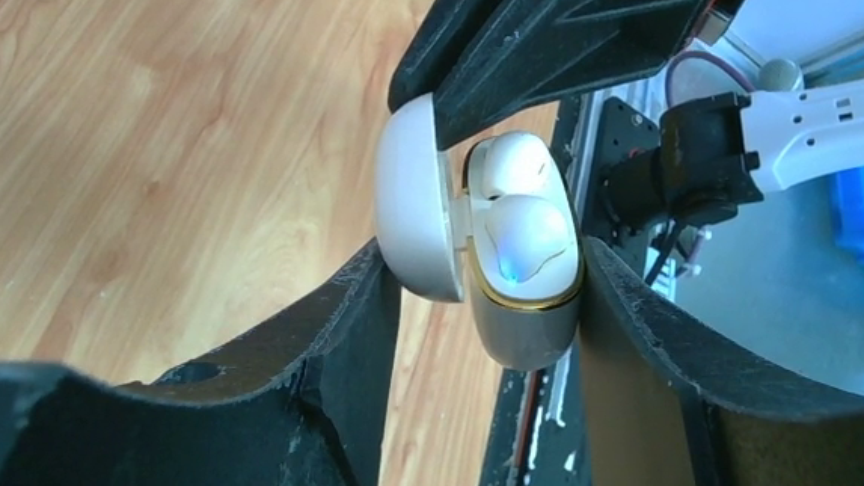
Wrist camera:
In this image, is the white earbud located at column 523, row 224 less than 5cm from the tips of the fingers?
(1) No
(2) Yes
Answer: (2)
